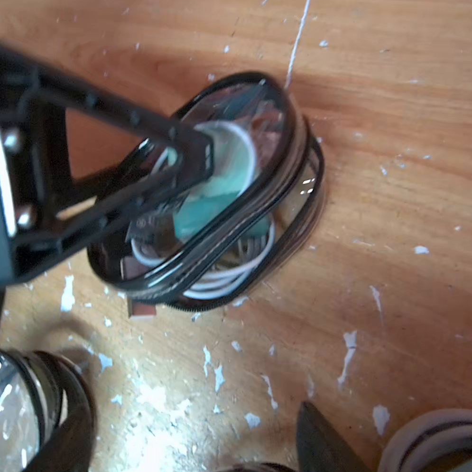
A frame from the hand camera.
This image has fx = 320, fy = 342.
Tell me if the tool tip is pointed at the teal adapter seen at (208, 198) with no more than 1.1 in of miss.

No

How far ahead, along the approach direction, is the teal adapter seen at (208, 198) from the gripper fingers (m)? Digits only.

0.06

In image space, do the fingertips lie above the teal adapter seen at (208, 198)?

No

